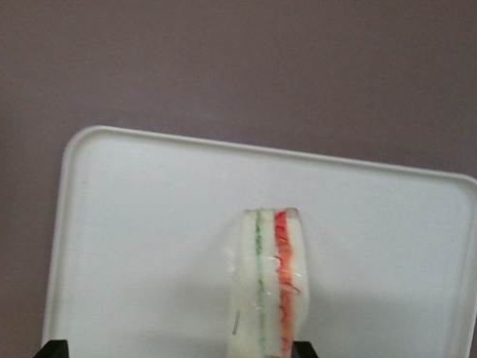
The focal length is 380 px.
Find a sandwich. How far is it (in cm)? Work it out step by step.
Location: (267, 295)
Edge pixels: (231, 294), (309, 300)
Span in pixels = √((309 − 231)² + (300 − 294)²) = 78 px
Actual span ≈ 6.3 cm
Distance = focal length × actual span ÷ span in pixels = 380 × 6.3 ÷ 78 = 30.7 cm
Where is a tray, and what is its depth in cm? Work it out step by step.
Location: (131, 228)
Edge pixels: (51, 268), (474, 325)
Span in pixels = √((474 − 51)² + (325 − 268)²) = 427 px
Actual span ≈ 38.6 cm
Distance = focal length × actual span ÷ span in pixels = 380 × 38.6 ÷ 427 = 34.4 cm
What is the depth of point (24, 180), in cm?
35.0
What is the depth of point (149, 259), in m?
0.347
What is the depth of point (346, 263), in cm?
33.9
